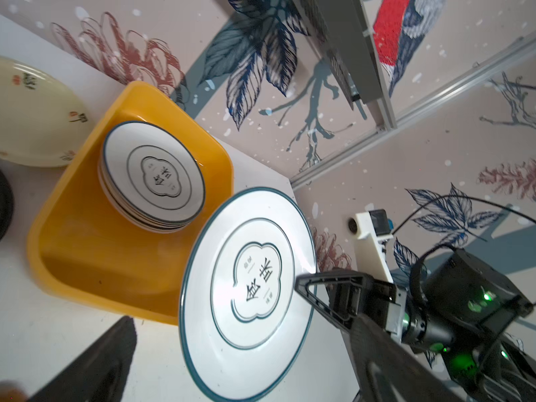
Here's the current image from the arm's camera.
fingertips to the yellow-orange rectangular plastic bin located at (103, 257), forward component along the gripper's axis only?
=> 0.171 meters
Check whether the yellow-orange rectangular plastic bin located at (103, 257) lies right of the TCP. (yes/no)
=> no
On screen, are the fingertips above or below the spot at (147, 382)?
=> above
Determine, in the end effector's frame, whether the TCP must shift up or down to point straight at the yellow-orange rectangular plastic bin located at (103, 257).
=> down
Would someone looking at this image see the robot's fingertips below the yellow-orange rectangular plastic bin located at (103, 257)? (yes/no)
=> yes
